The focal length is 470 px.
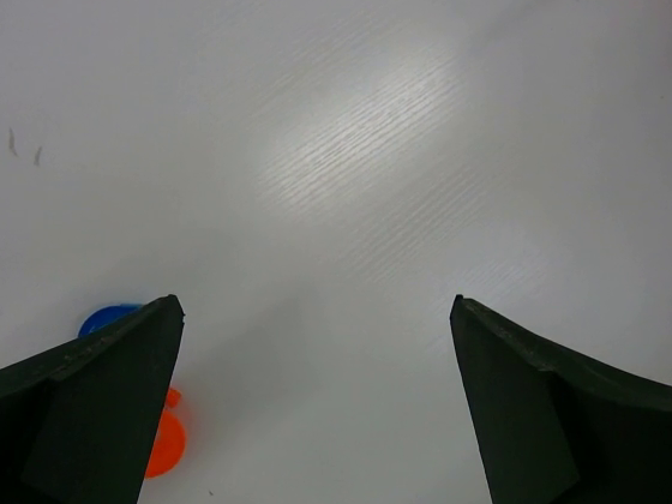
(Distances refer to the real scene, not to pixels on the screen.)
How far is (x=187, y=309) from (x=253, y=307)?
0.04 meters

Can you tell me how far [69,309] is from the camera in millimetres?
311

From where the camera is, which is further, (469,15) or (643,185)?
(643,185)

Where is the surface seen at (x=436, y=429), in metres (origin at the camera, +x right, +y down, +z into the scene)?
(0.078, 0.138, 0.367)

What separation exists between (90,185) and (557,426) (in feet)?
1.03

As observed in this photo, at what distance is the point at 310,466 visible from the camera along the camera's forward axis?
349 millimetres

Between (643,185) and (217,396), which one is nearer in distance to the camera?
(217,396)

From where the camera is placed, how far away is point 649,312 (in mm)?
398

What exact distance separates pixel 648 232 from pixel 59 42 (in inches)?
18.39

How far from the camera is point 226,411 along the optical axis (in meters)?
0.34

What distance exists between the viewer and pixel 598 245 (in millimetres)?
384

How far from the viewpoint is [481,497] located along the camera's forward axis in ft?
1.24

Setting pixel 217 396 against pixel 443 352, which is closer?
pixel 217 396

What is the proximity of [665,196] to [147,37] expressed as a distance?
1.391 ft

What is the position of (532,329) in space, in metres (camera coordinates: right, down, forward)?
(0.158, 0.062, 0.377)

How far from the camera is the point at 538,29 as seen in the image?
362 millimetres

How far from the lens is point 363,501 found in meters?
0.36
